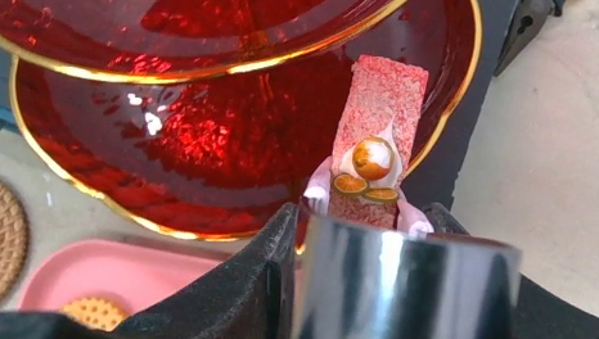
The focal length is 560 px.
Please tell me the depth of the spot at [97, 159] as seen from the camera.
About 27.1 cm.

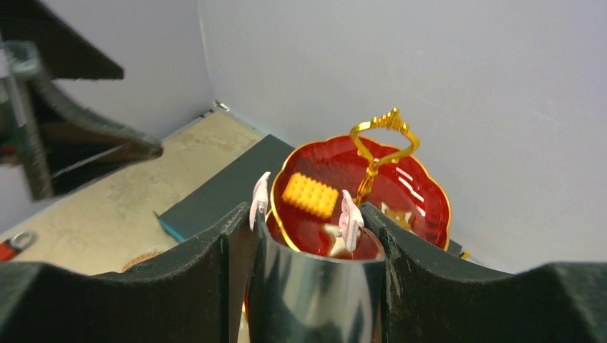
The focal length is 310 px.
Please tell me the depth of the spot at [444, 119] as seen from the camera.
About 47.7 cm.

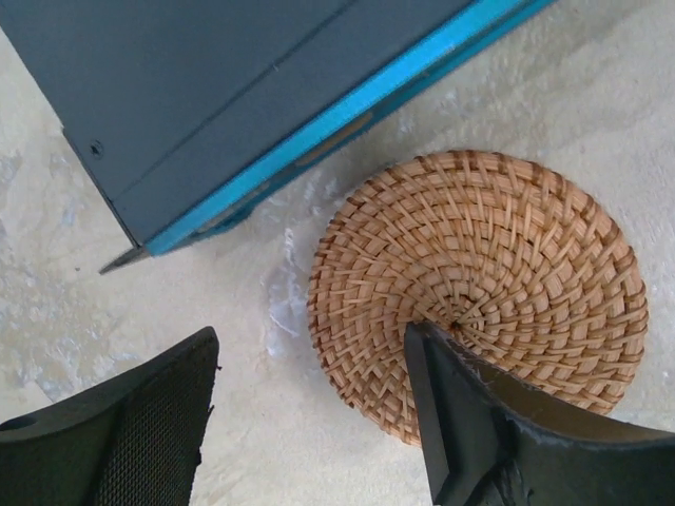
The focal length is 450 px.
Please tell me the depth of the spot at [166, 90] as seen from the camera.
About 11.8 cm.

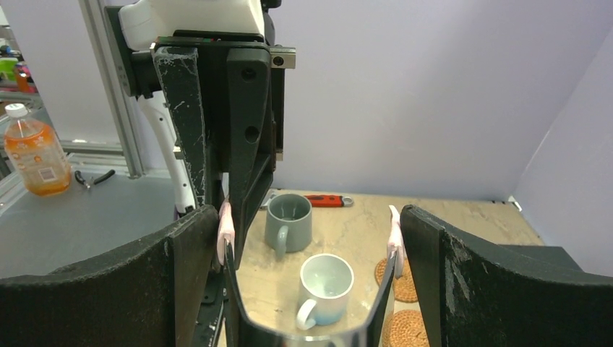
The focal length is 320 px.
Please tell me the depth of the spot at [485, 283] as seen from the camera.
About 7.9 cm.

